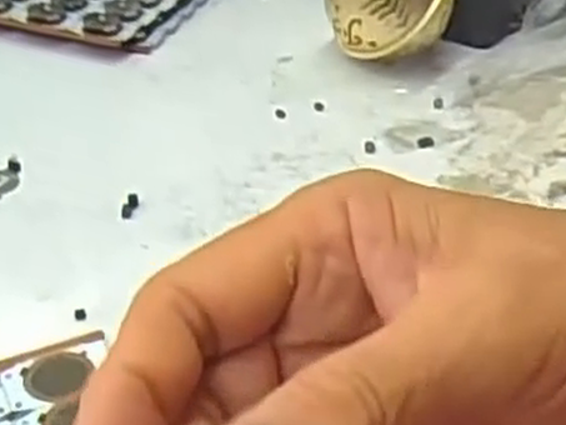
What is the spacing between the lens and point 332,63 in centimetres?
43.2

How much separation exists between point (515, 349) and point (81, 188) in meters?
0.20

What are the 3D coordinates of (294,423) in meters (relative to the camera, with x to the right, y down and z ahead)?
(0.002, 0.037, 0.173)

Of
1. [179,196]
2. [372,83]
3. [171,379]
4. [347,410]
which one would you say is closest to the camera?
[347,410]

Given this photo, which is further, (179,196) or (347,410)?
(179,196)

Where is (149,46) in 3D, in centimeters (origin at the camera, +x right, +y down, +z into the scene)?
(-6.0, -7.4, 43.1)

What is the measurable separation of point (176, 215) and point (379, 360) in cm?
16.3

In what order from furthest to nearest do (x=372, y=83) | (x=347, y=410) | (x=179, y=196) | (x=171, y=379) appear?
(x=372, y=83) > (x=179, y=196) > (x=171, y=379) > (x=347, y=410)

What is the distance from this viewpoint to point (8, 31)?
432mm

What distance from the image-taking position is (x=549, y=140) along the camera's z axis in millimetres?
374

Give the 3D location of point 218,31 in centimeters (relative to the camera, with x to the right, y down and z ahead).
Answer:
(-3.1, -8.5, 45.2)

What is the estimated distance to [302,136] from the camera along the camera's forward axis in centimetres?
37.0

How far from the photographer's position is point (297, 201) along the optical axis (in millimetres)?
213

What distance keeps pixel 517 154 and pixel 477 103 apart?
0.04m

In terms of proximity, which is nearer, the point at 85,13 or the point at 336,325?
the point at 336,325

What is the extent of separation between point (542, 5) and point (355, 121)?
0.14 meters

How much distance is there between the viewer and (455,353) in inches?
6.82

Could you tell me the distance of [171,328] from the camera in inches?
7.73

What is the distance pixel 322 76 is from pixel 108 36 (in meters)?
0.10

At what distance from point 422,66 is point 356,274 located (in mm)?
229

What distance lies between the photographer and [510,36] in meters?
0.44

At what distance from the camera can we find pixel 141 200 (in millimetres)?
331

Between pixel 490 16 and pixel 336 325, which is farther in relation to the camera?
pixel 490 16
